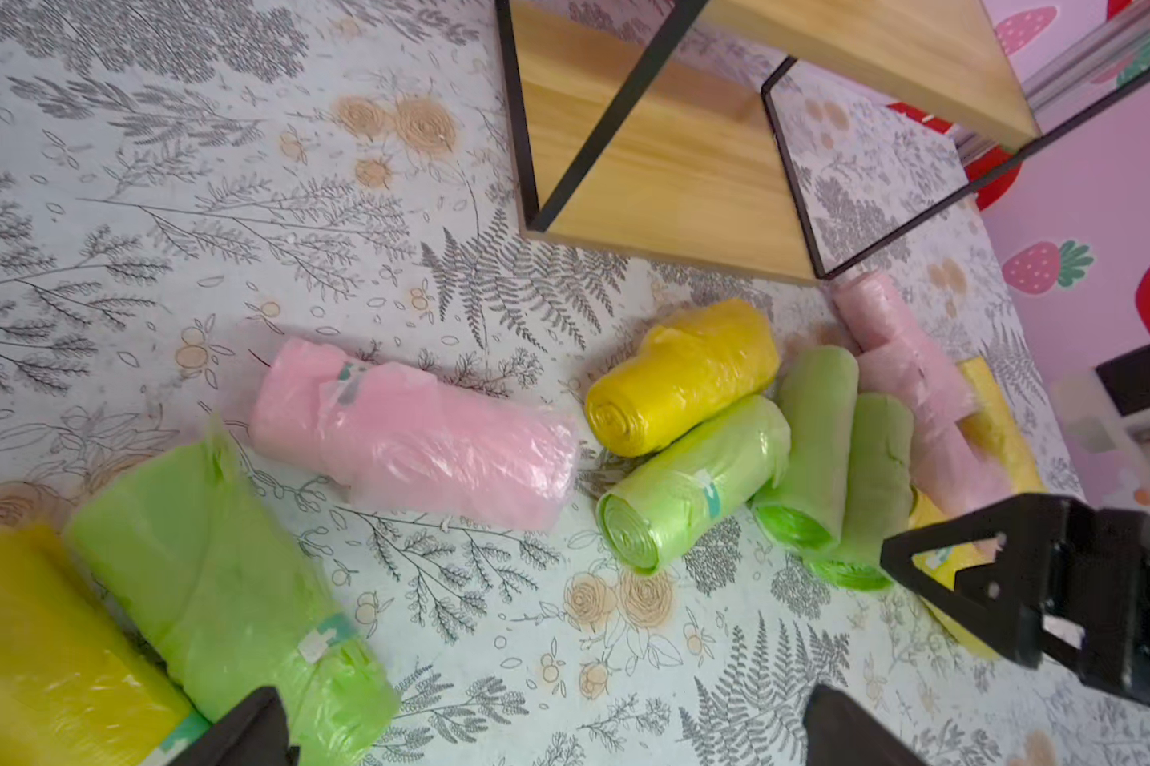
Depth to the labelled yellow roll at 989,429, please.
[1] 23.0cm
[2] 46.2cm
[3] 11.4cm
[2]

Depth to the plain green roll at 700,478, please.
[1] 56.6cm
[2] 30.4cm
[2]

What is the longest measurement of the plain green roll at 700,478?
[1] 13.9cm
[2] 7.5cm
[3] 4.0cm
[1]

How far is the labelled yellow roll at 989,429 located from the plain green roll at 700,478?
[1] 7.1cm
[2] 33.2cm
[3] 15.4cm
[2]

